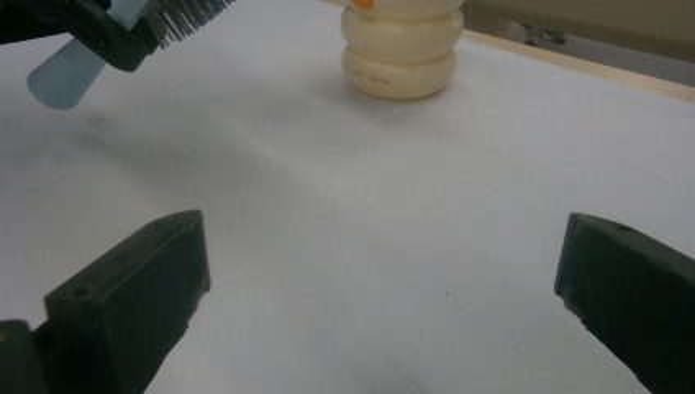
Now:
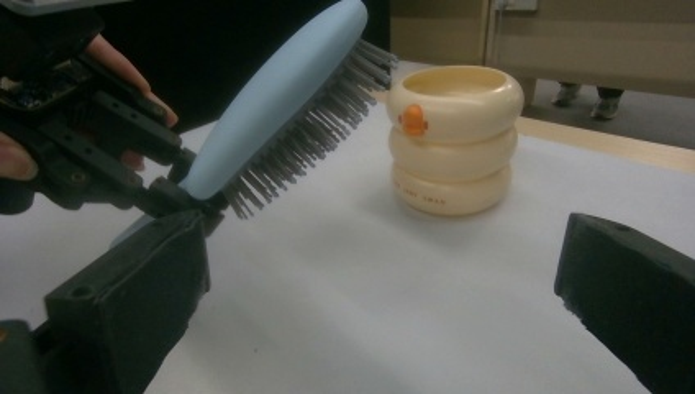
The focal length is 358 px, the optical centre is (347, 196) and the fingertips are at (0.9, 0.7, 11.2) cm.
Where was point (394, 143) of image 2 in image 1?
[346, 25]
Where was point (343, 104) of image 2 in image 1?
out of view
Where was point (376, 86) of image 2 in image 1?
out of view
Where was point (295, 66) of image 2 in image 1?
out of view
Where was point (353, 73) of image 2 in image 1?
out of view
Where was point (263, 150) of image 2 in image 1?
out of view
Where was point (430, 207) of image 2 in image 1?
[375, 89]
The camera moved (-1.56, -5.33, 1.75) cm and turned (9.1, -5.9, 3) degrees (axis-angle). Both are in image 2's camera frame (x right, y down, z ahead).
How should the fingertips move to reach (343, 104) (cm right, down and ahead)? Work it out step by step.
In image 1: out of view, so can't triangulate
Estimated depth ≈ 16.1 cm
Right of the camera = (x - centre x) × depth / focal length = (343 - 347) × 16.1 / 358 = -0.2 cm
Down from the camera = (y - centre y) × depth / focal length = (104 - 196) × 16.1 / 358 = -4.1 cm
Offset = (right, down, depth) - fingertips = (-0.2, -4.1, 16.1) - (0.9, 0.7, 11.2) = (-1.1, -4.8, 4.9) cm
Between the fingers? no
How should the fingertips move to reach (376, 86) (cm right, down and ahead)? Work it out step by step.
In image 1: out of view, so can't triangulate
Estimated depth ≈ 16.4 cm
Right of the camera = (x - centre x) × depth / focal length = (376 - 347) × 16.4 / 358 = 1.3 cm
Down from the camera = (y - centre y) × depth / focal length = (86 - 196) × 16.4 / 358 = -5.0 cm
Offset = (right, down, depth) - fingertips = (1.3, -5.0, 16.4) - (0.9, 0.7, 11.2) = (0.4, -5.7, 5.2) cm
Between the fingers? no
